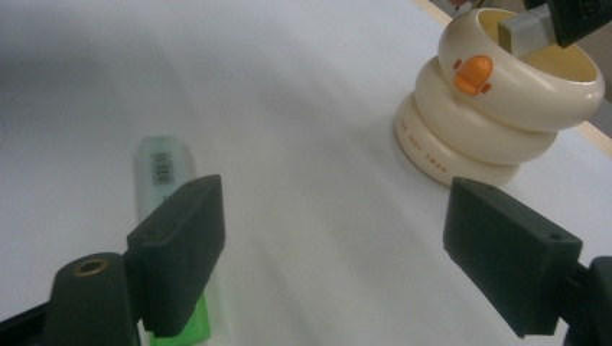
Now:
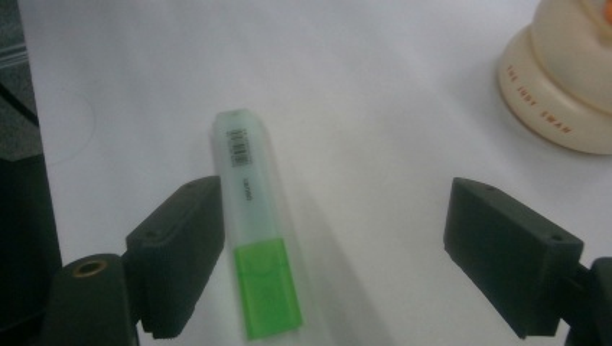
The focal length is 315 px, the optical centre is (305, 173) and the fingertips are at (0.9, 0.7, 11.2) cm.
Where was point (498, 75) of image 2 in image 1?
[394, 125]
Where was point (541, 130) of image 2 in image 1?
[426, 169]
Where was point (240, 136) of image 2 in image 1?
[164, 158]
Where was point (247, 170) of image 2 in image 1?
[168, 189]
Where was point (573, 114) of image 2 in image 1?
[448, 157]
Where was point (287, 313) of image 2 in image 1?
[197, 327]
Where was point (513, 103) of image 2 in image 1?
[405, 147]
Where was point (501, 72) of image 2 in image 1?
[396, 123]
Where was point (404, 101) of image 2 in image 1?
[317, 140]
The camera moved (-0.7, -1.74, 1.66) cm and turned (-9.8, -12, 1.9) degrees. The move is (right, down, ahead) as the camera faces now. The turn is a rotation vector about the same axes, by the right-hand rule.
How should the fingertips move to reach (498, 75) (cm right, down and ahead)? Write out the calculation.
Match in image 1: (394, 125)
Lens distortion: small, but the parallax is too slight for a reliable depth
Depth ≈ 20.7 cm
Right of the camera = (x - centre x) * depth / focal length = (498 - 305) * 20.7 / 315 = 12.7 cm
Down from the camera = (y - centre y) * depth / focal length = (75 - 173) * 20.7 / 315 = -6.4 cm
Offset = (right, down, depth) - fingertips = (12.7, -6.4, 20.7) - (0.9, 0.7, 11.2) = (11.8, -7.1, 9.5) cm
Would closing now pinch that exact spot? no
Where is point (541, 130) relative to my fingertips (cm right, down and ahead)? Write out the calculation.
Match in image 1: (426, 169)
Lens distortion: small
Corrected for the turn = (426, 169) rotated by (9.8, 12, -1.9) degrees = (512, 105)
Shift in x = 512 - 541 = -29 px
Pixels from centre = 512 - 305 = 207 px
Depth = (focal length * move right - pixels from centre * move ahead) / shift = (315 * (-0.7) - 207 * 1.66) / (-29) = (-220.5 - 343.62) / (-29) = -564.12 / (-29) = 19.5 cm
Right of the camera ≈ 14.8 cm
Down from the camera ≈ -2.7 cm
Offset = (right, down, depth) - fingertips = (14.8, -2.7, 19.5) - (0.9, 0.7, 11.2) = (13.9, -3.4, 8.3) cm
Would closing now pinch that exact spot? no
